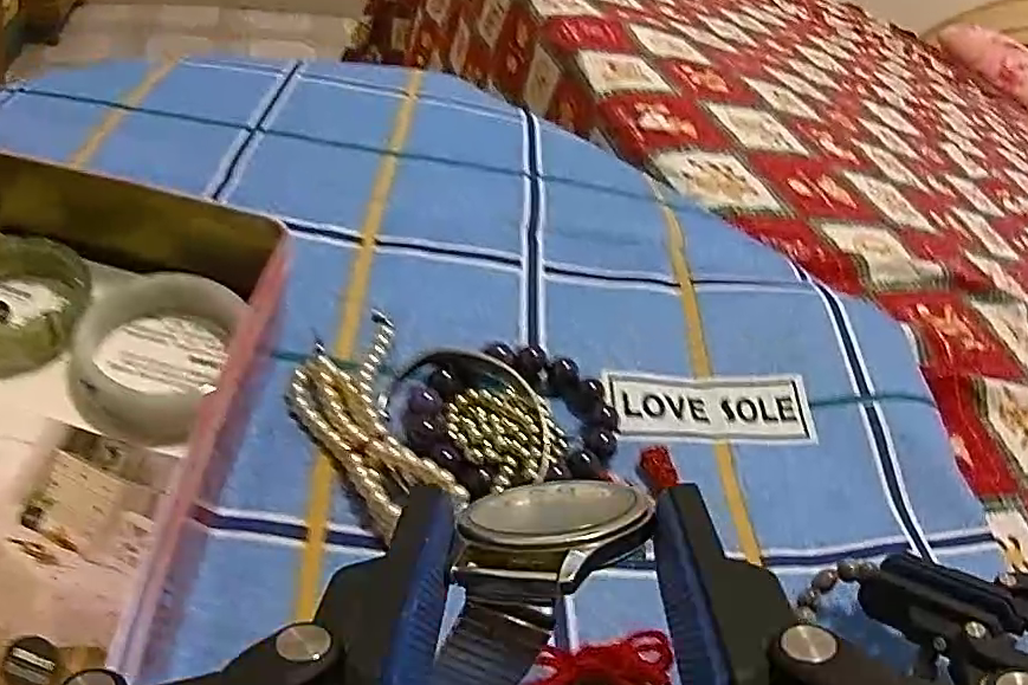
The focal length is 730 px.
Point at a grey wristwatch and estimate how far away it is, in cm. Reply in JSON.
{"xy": [531, 540], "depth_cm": 11.5}
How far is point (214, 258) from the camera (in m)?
0.26
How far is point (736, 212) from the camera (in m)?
0.51
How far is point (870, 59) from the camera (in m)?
1.26
